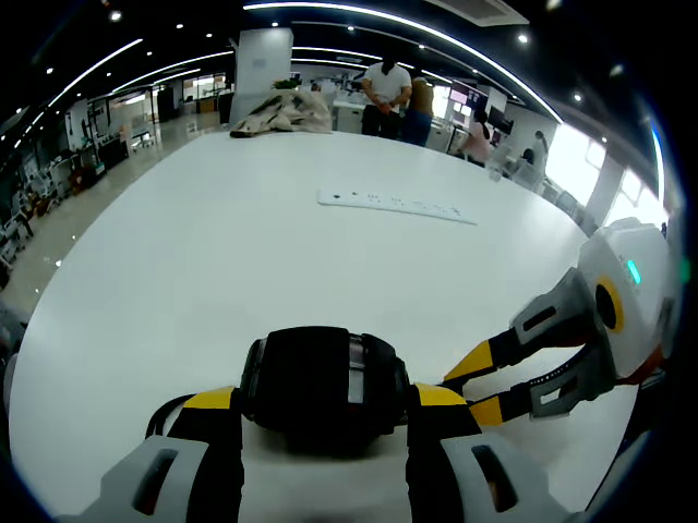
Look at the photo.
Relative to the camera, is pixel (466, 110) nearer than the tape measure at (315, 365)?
no
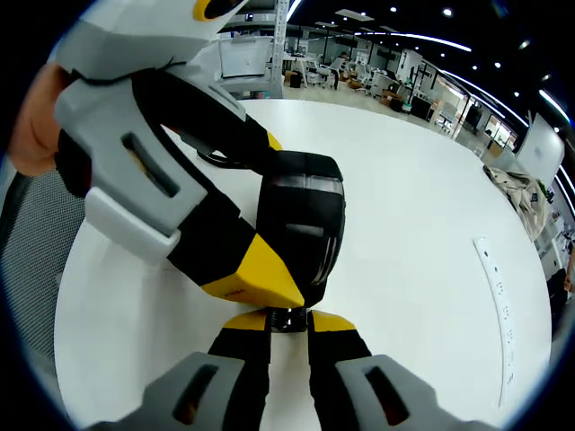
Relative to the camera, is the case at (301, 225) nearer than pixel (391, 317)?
yes
